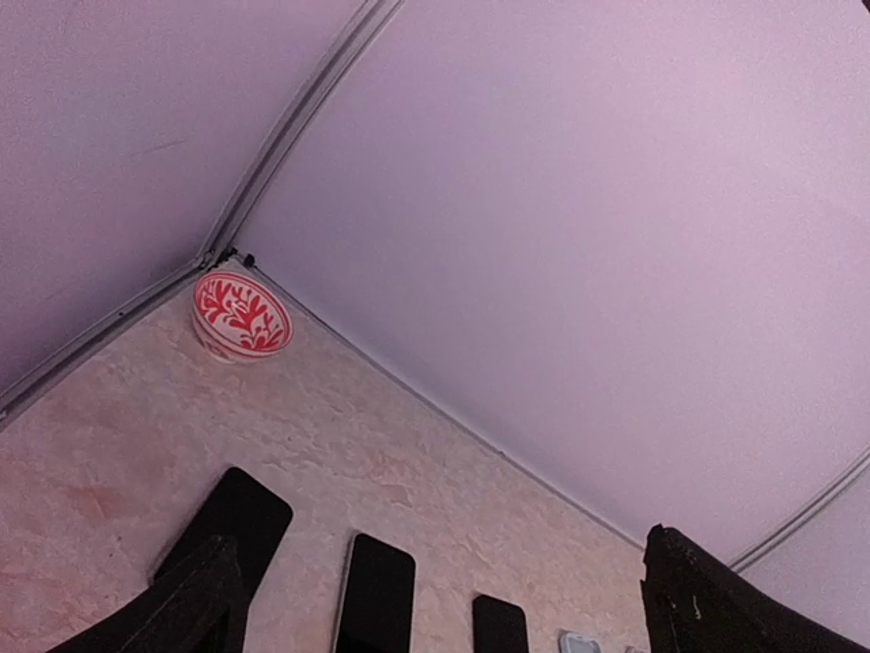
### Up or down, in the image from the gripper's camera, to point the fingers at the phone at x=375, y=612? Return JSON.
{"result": "down"}

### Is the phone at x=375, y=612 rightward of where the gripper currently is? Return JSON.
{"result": false}

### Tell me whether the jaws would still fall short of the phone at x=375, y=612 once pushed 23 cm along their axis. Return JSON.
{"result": false}

